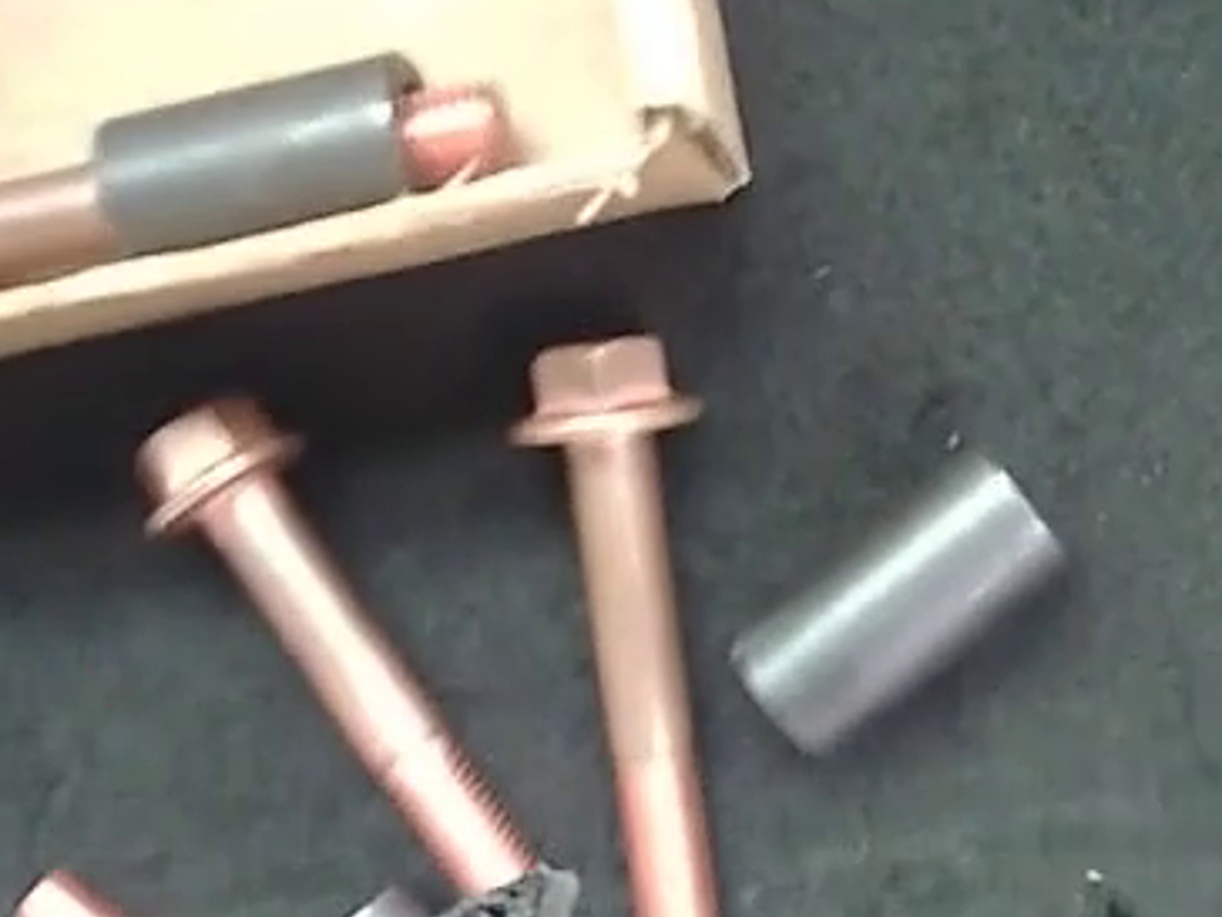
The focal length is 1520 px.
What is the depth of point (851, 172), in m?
0.169
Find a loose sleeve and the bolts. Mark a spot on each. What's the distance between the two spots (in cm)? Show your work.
Loose sleeve: pixel (898, 606), depth ≈ 16.3 cm
Bolts: pixel (327, 626), depth ≈ 17.4 cm
Gap in the image plane ≈ 6.3 cm
Depth gap = 17.4 - 16.3 = 1.1 cm
Distance = √(gap in the image plane² + depth gap²) = √(6.3² + 1.1²) = 6.4 cm
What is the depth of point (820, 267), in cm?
17.2
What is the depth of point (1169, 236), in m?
0.163
